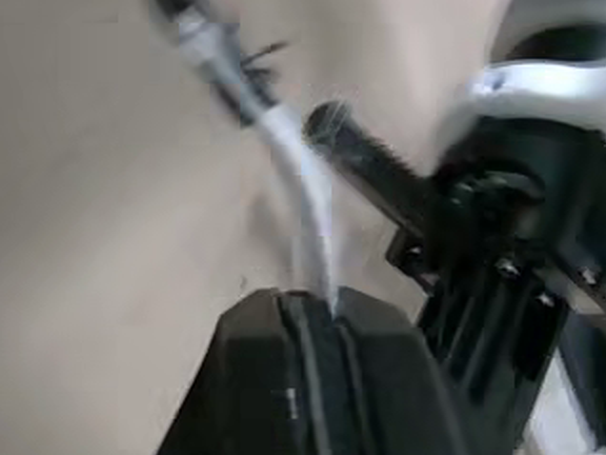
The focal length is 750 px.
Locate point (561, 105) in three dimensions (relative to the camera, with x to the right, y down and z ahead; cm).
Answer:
(5.2, -2.5, 15.7)

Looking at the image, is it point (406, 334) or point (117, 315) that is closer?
point (406, 334)

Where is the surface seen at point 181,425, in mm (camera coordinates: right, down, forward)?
(-11, 18, 68)

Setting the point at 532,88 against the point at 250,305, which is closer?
the point at 250,305

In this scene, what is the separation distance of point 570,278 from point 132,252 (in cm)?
9.3

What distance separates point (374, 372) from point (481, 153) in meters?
0.098

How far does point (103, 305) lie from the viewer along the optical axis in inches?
6.13

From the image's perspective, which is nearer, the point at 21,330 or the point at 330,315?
the point at 330,315

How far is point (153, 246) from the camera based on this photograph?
0.561 ft

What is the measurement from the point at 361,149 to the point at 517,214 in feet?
0.115

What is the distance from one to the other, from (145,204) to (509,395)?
3.53 inches

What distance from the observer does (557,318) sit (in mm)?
156

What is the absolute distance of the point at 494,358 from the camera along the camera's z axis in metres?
0.151

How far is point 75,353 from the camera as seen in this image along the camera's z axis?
146 millimetres

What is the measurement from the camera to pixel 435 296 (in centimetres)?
16.1

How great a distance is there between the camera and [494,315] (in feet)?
0.502

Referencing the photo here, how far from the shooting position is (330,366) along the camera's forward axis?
70 millimetres
